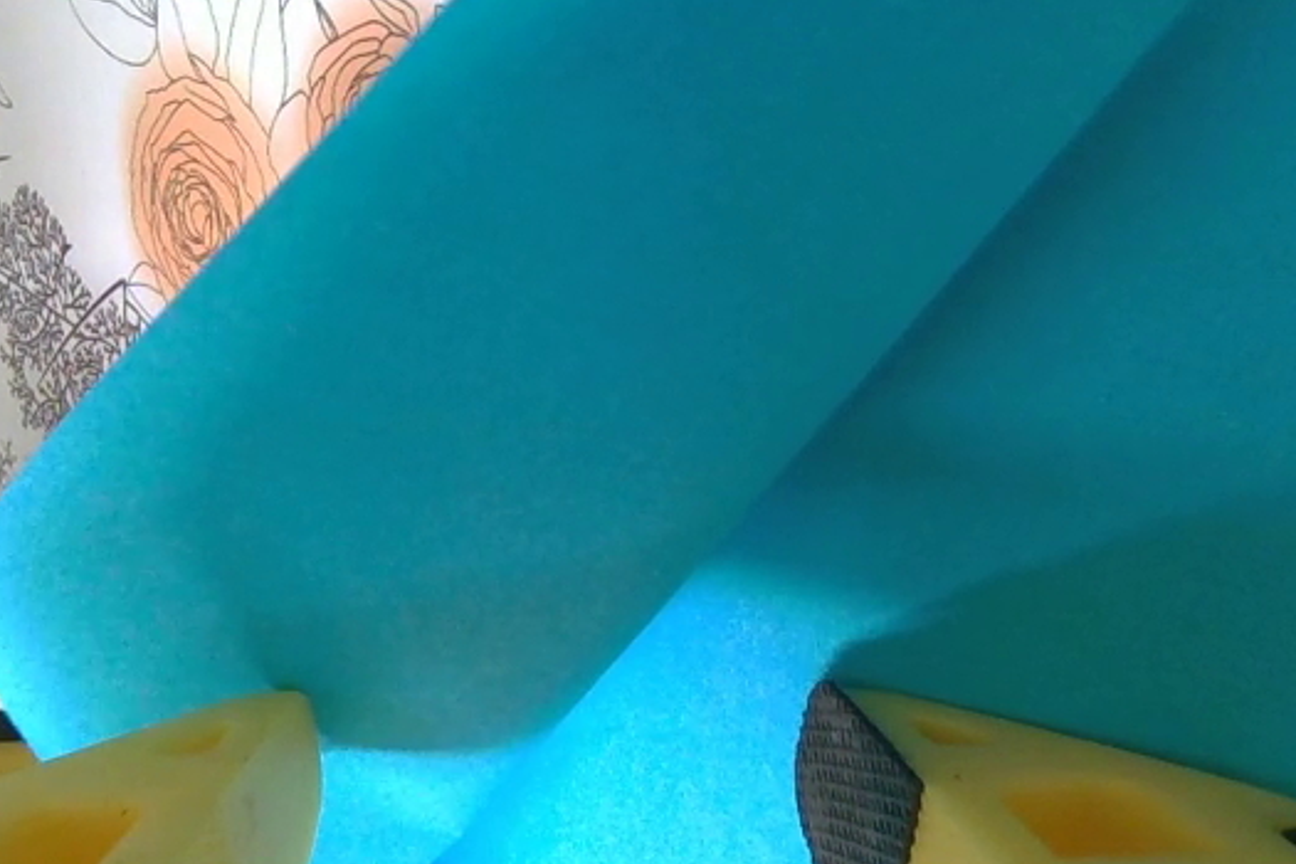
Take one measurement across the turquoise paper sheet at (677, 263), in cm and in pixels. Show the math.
Physical size ≈ 4.0 cm
Edge pixels: (426, 38), (836, 406)
Apparent size = √((836 - 426)² + (406 - 38)²) = 551 px
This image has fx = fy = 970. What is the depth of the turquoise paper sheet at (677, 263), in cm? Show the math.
Distance from the camera = focal length · physical size / apparent size = 970 · 4.0 / 551 = 7.0 cm
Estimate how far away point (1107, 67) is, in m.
0.061
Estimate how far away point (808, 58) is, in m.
0.063
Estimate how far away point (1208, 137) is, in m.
0.061
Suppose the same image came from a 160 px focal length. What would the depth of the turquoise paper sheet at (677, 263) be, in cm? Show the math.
Distance from the camera = focal length · physical size / apparent size = 160 · 4.0 / 551 = 1.2 cm
